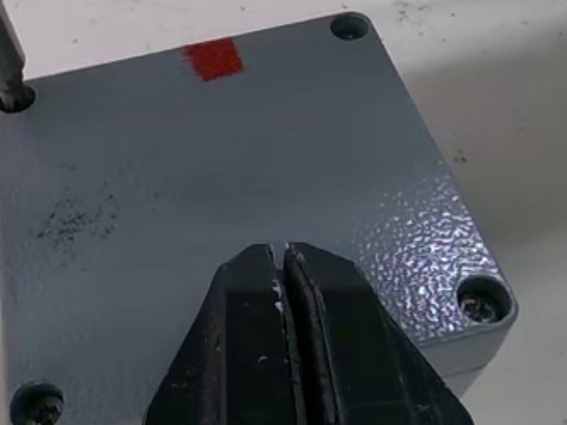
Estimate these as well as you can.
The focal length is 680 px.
depth of the lid @ <231, 197>
Measure in cm.
11.4 centimetres.
Given 30 centimetres, is the surface at <554, 113> nearer the camera than that? Return a boolean.
True
Is the surface at <520, 192> out past 26 centimetres from the camera? Return a boolean.
False
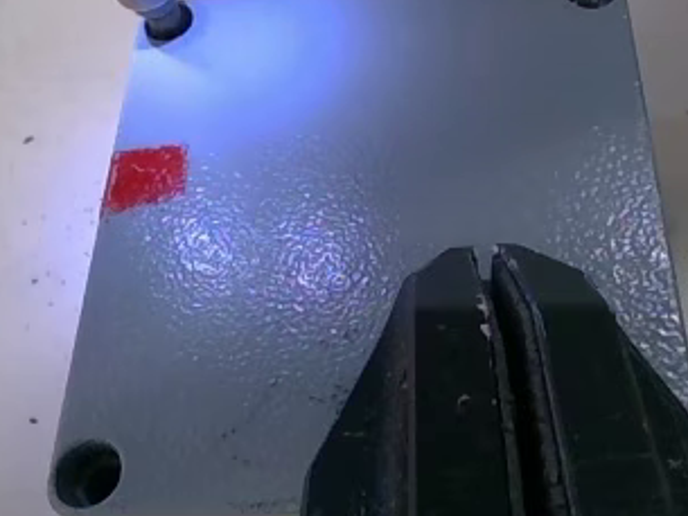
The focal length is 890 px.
depth of the lid @ <375, 230>
Measure in cm.
11.1 centimetres.
Given 50 centimetres, is the surface at <34, 57> nearer the camera than that? Return a boolean.
True
Is the surface at <495, 431> out past 11 centimetres from the camera? Return a boolean.
False
